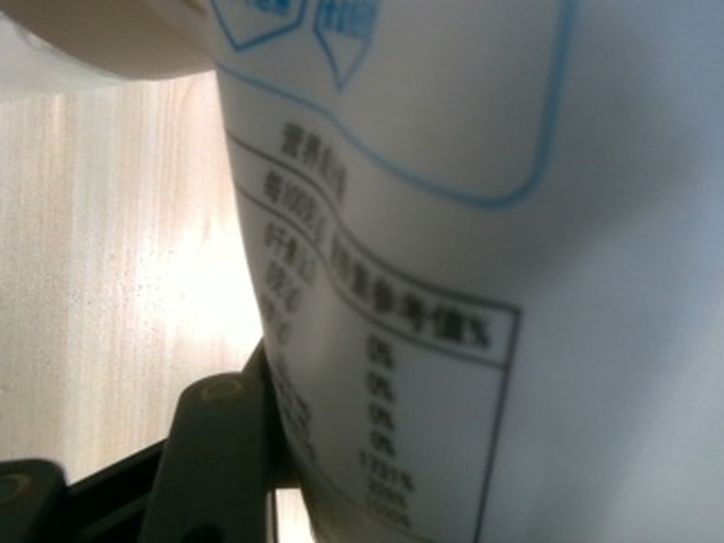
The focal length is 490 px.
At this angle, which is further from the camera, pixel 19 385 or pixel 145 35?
pixel 19 385

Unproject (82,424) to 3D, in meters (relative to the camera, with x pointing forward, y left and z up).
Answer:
(0.154, 0.083, -0.046)

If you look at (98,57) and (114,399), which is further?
(114,399)

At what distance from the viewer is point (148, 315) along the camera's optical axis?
0.184 meters

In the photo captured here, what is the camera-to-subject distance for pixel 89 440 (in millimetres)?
156

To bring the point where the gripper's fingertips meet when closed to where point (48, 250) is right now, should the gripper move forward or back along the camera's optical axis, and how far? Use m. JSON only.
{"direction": "forward", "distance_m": 0.036}

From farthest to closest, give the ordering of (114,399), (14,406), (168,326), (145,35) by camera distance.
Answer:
(168,326)
(114,399)
(14,406)
(145,35)

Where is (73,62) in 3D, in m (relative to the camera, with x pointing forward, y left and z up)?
(0.063, 0.035, 0.026)

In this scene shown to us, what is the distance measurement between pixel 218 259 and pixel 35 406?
0.330 ft

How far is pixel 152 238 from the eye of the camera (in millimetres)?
188

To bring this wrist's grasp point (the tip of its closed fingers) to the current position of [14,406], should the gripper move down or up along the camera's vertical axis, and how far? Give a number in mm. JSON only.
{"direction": "down", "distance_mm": 28}

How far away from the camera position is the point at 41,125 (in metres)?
0.148

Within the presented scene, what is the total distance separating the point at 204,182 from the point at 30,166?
82 millimetres

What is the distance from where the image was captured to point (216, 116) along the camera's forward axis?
233mm

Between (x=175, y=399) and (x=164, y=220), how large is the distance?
0.225 feet

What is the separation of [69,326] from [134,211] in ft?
0.155

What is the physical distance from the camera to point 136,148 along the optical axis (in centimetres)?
18.3

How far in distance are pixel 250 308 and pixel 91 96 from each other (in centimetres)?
11.8

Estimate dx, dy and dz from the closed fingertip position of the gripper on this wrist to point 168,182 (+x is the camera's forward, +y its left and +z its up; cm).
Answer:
(8.7, 9.3, 4.1)

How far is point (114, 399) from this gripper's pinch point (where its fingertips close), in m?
0.117

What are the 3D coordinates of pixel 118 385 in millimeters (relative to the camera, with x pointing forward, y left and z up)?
(168, 79, -38)

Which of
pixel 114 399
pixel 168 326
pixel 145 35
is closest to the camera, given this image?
pixel 145 35

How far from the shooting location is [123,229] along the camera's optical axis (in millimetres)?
175

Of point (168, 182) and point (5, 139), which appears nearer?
point (5, 139)

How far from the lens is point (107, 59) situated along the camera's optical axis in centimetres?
6.3

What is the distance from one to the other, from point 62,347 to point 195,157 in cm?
9.9

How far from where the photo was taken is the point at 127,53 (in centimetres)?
6.2
